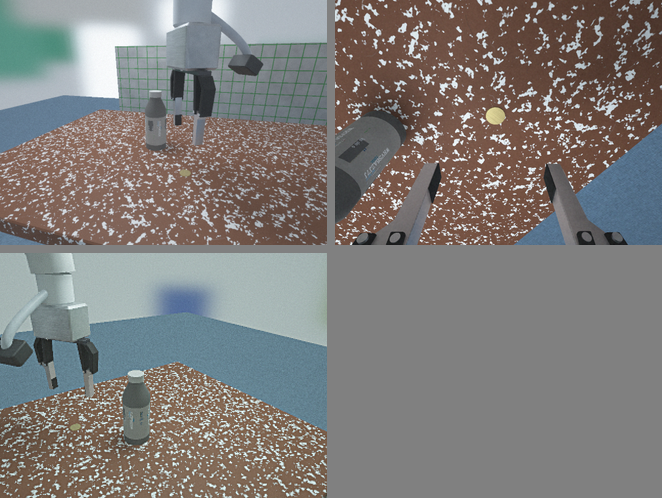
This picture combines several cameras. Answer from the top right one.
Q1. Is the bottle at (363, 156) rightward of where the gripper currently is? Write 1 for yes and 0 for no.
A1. 0

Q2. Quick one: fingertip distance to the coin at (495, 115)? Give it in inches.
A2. 3.4 in.

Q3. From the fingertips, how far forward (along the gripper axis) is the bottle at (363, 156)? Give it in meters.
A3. 0.025 m.

